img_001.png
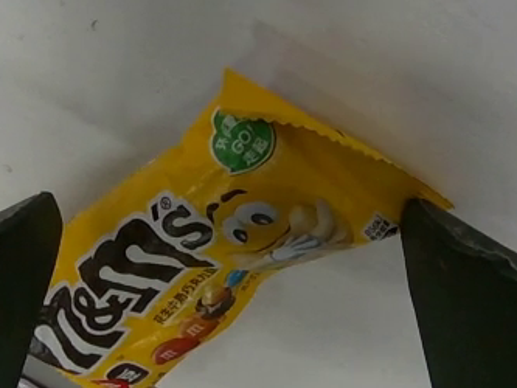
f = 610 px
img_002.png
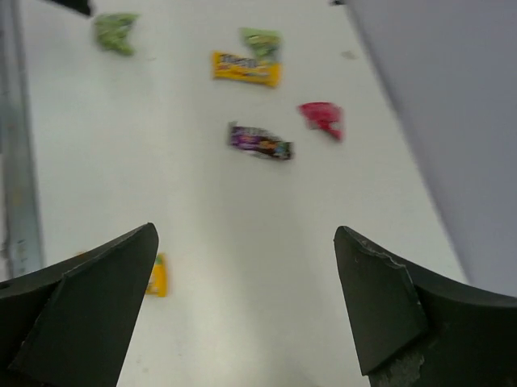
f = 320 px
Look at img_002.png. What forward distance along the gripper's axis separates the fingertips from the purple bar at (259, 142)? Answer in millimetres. Roughly 351 millimetres ahead of the tips.
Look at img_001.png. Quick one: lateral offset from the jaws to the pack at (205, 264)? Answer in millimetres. I'd say 6 millimetres to the left.
